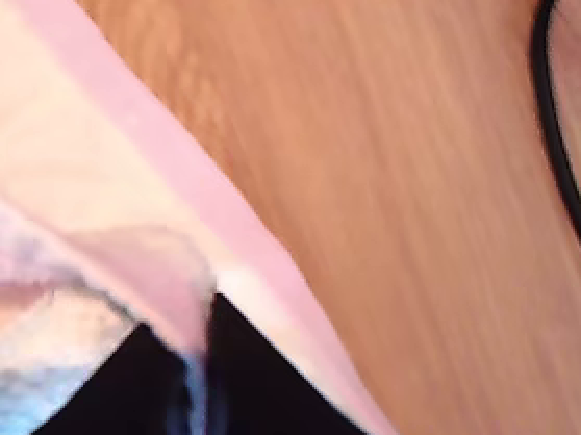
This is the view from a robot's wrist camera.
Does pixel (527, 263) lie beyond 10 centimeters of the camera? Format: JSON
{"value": true}

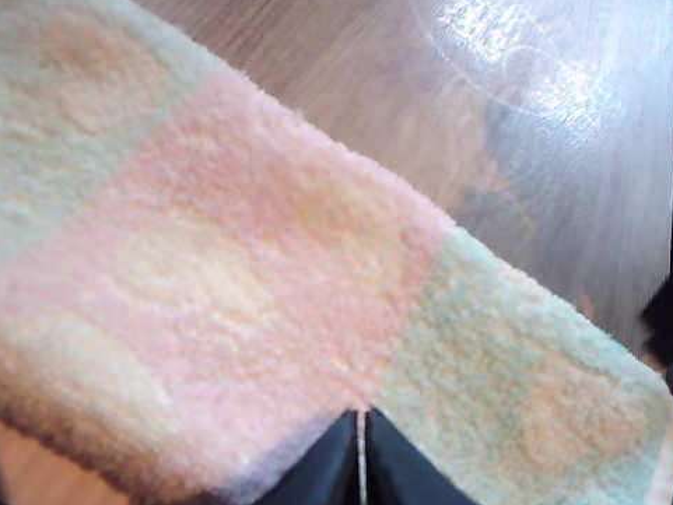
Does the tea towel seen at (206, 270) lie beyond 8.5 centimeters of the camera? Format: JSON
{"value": true}

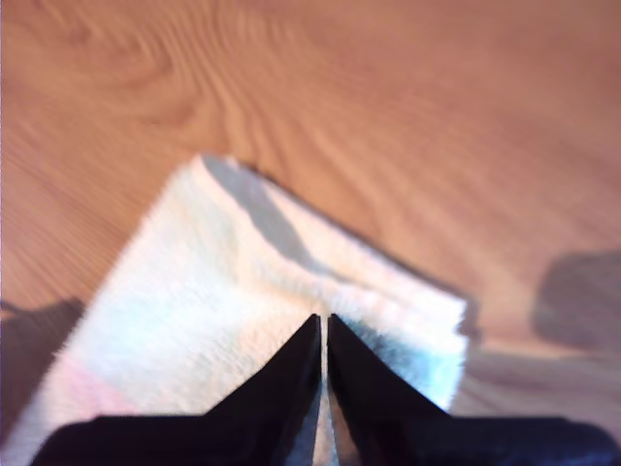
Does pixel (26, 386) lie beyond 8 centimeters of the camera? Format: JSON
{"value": true}

